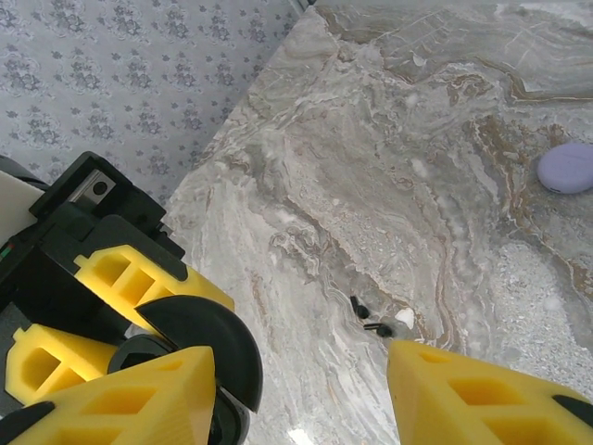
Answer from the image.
Seen from the camera, the counter @ (389, 139) lies at a depth of 48.0 centimetres.
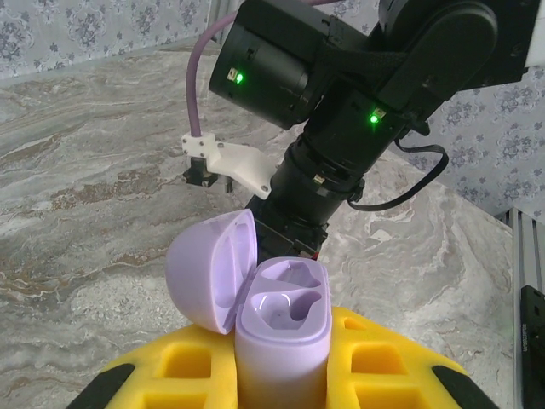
Seen from the camera, the charging case @ (285, 332) lies at a depth of 6.4 centimetres.
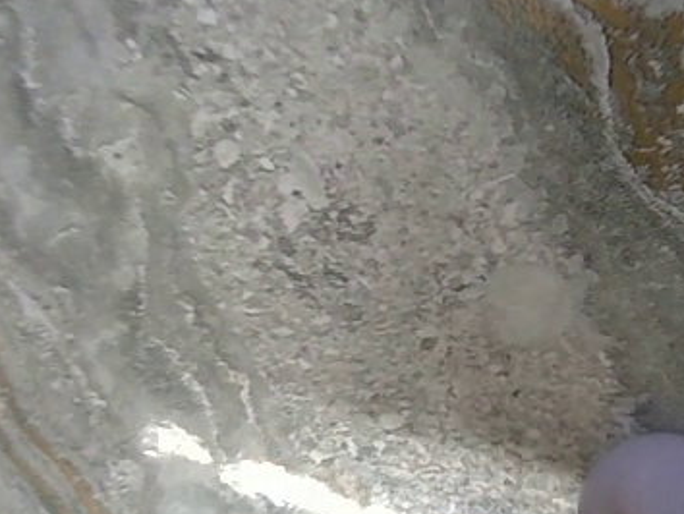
Seen from the camera, point (451, 385) lies at a depth of 10.7 centimetres.
